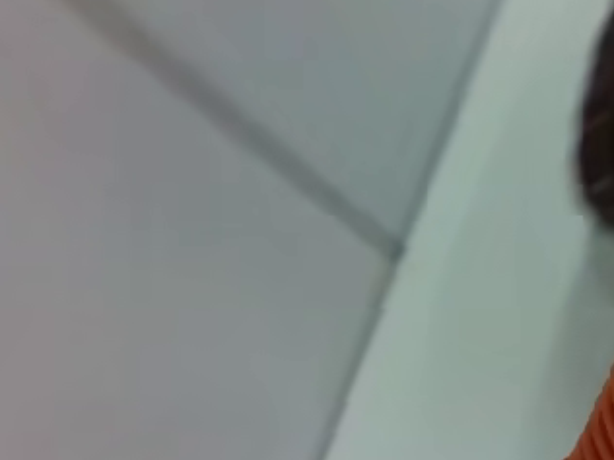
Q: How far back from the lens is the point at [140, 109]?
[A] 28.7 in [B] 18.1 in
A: [B] 18.1 in
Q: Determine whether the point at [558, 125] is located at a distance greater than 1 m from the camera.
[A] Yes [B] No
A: [B] No
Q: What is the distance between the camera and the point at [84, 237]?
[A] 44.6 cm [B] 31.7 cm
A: [A] 44.6 cm
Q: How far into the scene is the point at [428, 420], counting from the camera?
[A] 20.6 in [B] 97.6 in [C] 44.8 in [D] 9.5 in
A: [A] 20.6 in
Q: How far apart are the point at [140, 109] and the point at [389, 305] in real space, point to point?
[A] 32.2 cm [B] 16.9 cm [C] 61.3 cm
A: [B] 16.9 cm
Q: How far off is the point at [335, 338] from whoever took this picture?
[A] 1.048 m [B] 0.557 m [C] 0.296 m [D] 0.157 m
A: [B] 0.557 m
